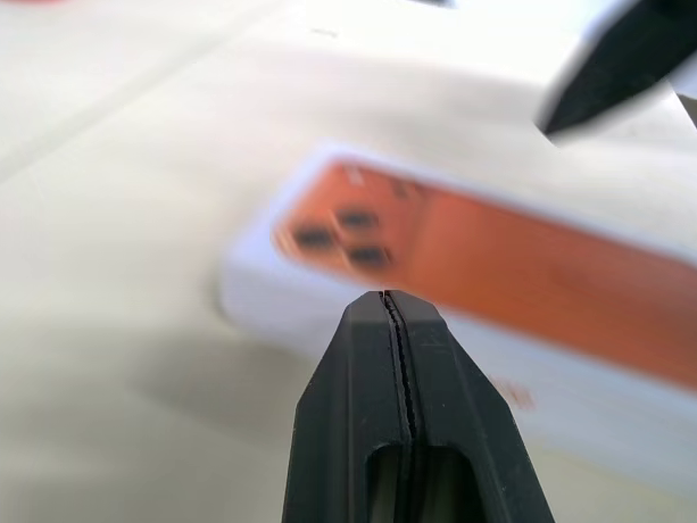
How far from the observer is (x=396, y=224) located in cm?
16.0

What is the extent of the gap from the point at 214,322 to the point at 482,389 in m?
0.111

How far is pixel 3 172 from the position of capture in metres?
0.205

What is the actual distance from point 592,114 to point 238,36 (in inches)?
11.56

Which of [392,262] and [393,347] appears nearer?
[393,347]

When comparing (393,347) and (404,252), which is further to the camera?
(404,252)

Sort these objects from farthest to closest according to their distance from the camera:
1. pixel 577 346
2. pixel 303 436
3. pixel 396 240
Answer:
pixel 396 240
pixel 577 346
pixel 303 436

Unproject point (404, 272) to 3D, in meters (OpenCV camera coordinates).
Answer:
(0.017, 0.003, 0.140)

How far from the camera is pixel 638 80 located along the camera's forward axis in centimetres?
16.2

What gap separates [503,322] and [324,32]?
1.173 feet

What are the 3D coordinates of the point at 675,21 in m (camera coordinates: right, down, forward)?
(0.112, -0.082, 0.153)

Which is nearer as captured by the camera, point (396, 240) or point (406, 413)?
point (406, 413)

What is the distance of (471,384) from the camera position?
0.215 feet

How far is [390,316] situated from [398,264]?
2.60 inches

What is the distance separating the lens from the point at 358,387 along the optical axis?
0.063 m

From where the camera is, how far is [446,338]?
73 mm

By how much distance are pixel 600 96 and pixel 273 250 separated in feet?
0.444

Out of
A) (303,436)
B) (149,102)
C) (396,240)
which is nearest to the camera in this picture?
(303,436)

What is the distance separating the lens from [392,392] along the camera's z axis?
0.063 m

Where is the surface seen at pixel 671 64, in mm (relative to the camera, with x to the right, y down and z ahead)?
(115, -70, 159)

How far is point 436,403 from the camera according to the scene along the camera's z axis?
0.062 m

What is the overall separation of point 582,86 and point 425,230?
83 mm

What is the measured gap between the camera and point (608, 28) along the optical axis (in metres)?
0.166
